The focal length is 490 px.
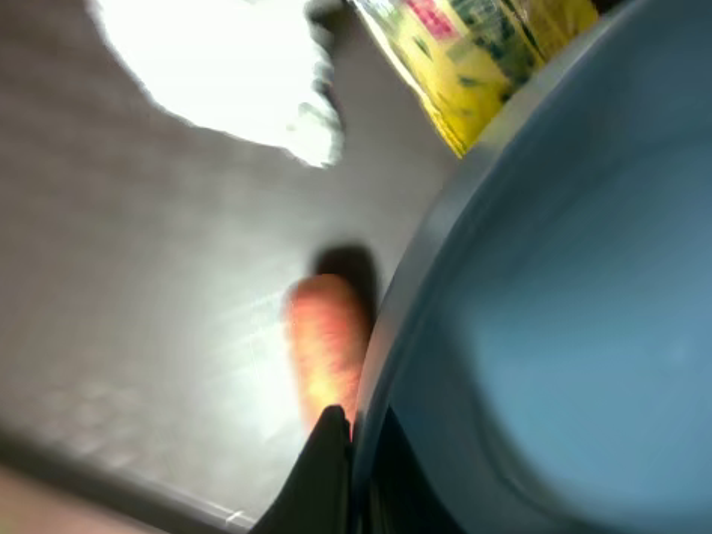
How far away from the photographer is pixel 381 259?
0.185m

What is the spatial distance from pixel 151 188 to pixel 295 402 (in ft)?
0.349

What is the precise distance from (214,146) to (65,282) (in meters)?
0.092

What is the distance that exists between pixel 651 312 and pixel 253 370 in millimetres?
150

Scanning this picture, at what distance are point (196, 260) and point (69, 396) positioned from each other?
0.100 metres

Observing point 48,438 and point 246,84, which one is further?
point 48,438

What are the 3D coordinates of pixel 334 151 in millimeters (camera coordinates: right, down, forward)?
(-8, -41, 174)

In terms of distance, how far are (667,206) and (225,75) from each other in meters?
0.132

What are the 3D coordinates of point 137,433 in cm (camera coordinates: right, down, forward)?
(-10.4, 7.9, 22.8)

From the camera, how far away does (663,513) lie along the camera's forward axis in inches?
5.26

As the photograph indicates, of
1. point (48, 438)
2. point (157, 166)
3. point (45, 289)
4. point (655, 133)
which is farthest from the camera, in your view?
point (48, 438)

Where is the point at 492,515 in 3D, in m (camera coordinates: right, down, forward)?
(0.034, 0.061, 0.121)

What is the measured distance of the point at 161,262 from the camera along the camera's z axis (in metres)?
0.196

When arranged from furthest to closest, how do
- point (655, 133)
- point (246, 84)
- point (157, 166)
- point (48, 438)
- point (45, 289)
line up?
point (48, 438)
point (45, 289)
point (157, 166)
point (246, 84)
point (655, 133)

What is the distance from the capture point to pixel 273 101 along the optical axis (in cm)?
16.2

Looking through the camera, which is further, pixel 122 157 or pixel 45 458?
pixel 45 458

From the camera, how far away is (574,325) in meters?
0.114

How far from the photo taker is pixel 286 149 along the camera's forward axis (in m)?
0.175

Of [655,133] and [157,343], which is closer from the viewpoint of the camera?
[655,133]

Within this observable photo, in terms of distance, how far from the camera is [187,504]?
9.42 inches

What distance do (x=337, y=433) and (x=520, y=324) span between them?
0.053m

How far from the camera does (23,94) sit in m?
0.180

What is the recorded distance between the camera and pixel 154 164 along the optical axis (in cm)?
18.4
